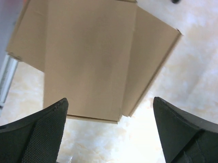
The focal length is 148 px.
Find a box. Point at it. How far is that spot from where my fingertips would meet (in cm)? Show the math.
Where the fingertips would meet: at (111, 100), depth ~ 14.9 cm
Box: at (91, 61), depth ~ 23.7 cm
Forward = object depth - fingertip depth = 23.7 - 14.9 = 8.8 cm
Right of the fingertips ~ -3.3 cm
Down from the fingertips ~ -5.2 cm
Total distance = sqrt(forward**2 + right**2 + down**2) = sqrt(8.8**2 + (-3.3)**2 + (-5.2)**2) = 10.7 cm
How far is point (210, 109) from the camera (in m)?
0.349
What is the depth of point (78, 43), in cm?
23.3
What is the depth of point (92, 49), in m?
0.234
